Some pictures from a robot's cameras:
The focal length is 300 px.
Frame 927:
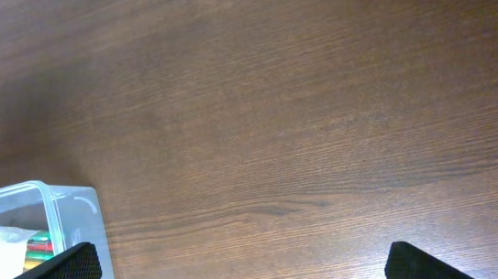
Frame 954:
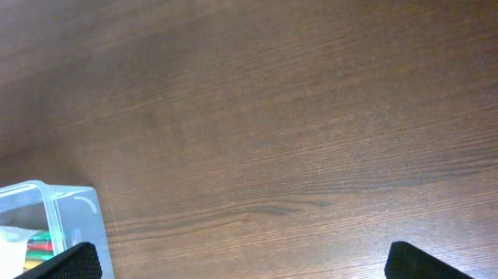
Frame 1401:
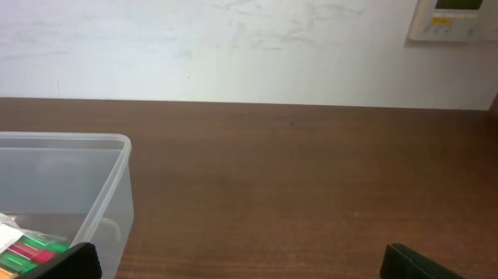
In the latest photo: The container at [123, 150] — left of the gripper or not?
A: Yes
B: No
A
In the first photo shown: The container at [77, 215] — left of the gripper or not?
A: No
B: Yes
B
